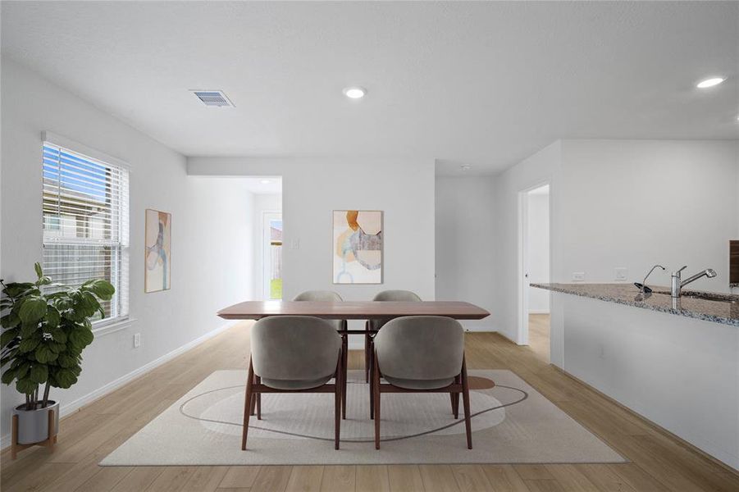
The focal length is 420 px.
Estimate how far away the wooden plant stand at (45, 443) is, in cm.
256.8
